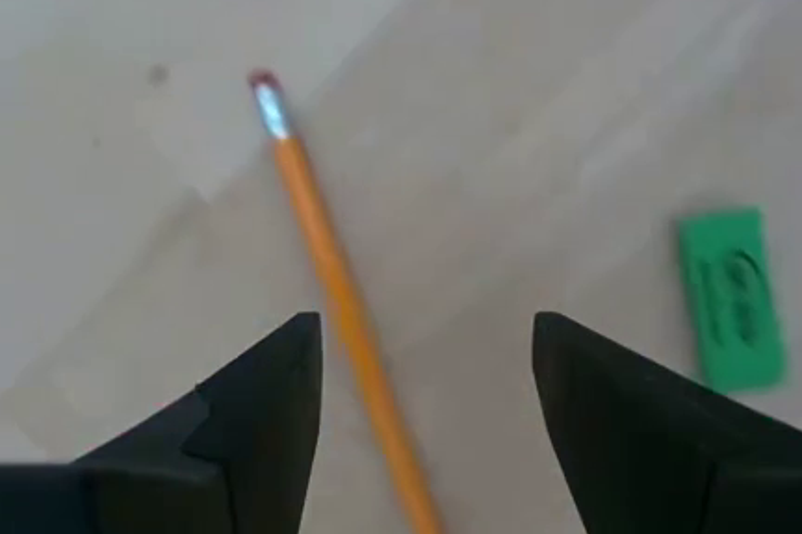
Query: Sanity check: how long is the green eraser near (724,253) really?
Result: close to 4.5 cm
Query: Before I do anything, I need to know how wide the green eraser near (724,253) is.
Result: About 2.0 cm.
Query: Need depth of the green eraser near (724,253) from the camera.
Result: 14.8 cm or so.
